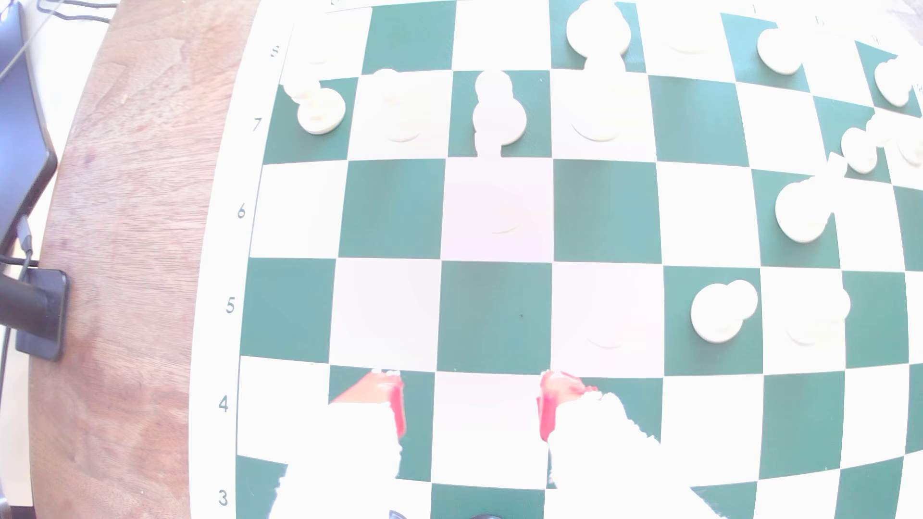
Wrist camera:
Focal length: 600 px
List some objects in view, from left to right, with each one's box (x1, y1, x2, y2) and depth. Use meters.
- green and white chessboard: [189, 0, 923, 519], 0.203 m
- white chess piece: [283, 71, 346, 135], 0.214 m
- white chess piece: [290, 6, 336, 65], 0.230 m
- white chess piece: [373, 69, 432, 142], 0.216 m
- white chess piece: [472, 70, 527, 157], 0.208 m
- white chess piece: [473, 184, 526, 235], 0.204 m
- white chess piece: [571, 53, 629, 142], 0.209 m
- white chess piece: [578, 305, 630, 350], 0.191 m
- white chess piece: [690, 280, 758, 344], 0.186 m
- white chess piece: [757, 28, 802, 75], 0.204 m
- white chess piece: [775, 153, 847, 243], 0.189 m
- white chess piece: [786, 288, 851, 346], 0.184 m
- white chess piece: [841, 127, 877, 174], 0.192 m
- white chess piece: [865, 112, 895, 148], 0.173 m
- white chess piece: [874, 58, 912, 107], 0.197 m

